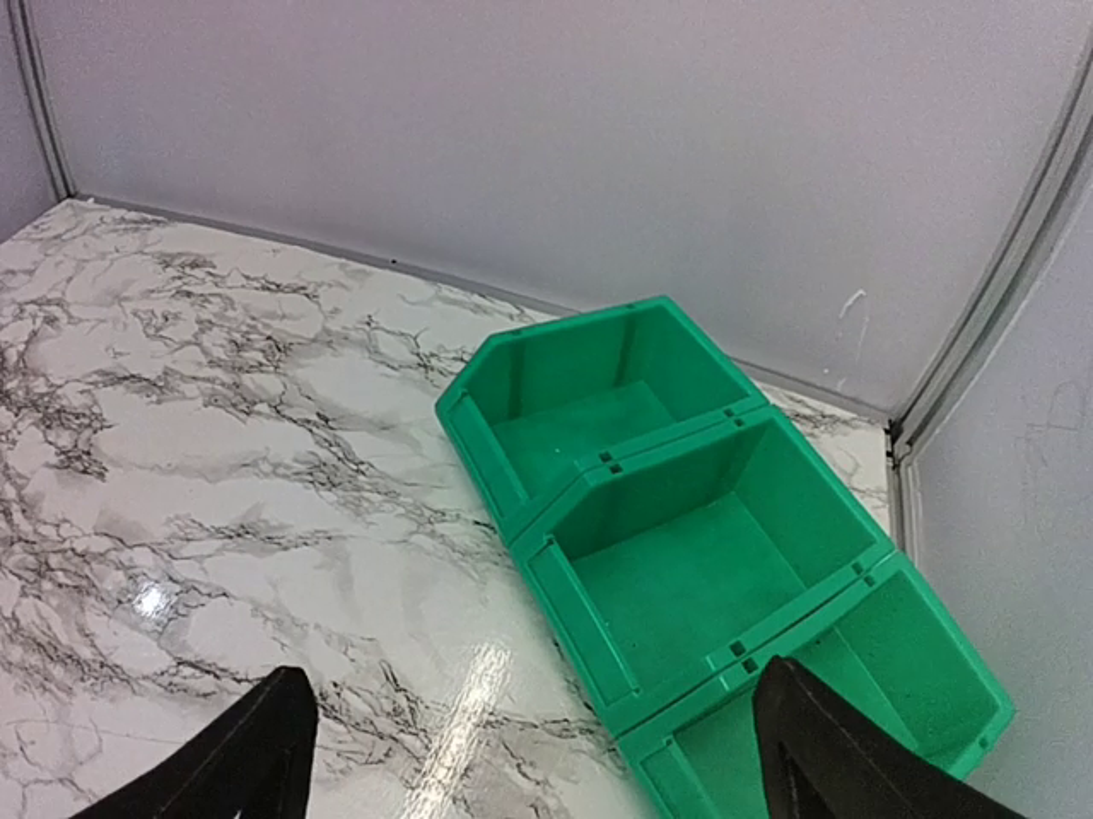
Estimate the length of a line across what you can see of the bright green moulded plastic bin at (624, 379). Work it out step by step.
Real span ~ 18.2 cm
Edge pixels: (463, 461), (699, 331)
Span in pixels = sqrt((699 - 463)**2 + (461 - 331)**2) = 269 px
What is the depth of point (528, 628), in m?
0.32
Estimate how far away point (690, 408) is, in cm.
41.8
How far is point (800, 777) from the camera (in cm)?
7.8
